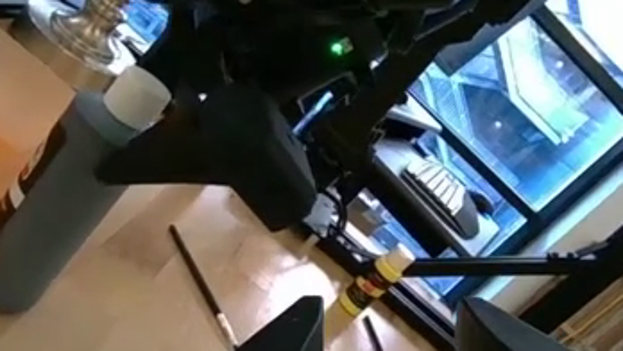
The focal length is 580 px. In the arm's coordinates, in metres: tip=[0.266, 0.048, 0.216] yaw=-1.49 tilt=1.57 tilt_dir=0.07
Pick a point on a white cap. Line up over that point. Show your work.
White cap: pixel (136, 97)
Going straight down, the gripper lands: below the picture
Error right in the picture ≈ -0.091 m
Error up in the picture ≈ 0.205 m
Picture right, in the arm's axes = (cos(yaw), sin(yaw)) = (cos(-1.49), sin(-1.49)) = (0.081, -0.997)
Picture up, in the arm's axes = (-sin(yaw), cos(yaw)) = (0.997, 0.081)
Move = error right × picture right + error up × picture up = -0.091 × (0.081, -0.997) + 0.205 × (0.997, 0.081) = (0.197, 0.107) m
New position = tip + move = (0.266, 0.048) + (0.197, 0.107) = (0.463, 0.155) m
Length of the move = √(0.197² + 0.107²) = 0.224 m
Lined up before moving (within 0.02 m)? 0.224 ≥ 0.02, so no
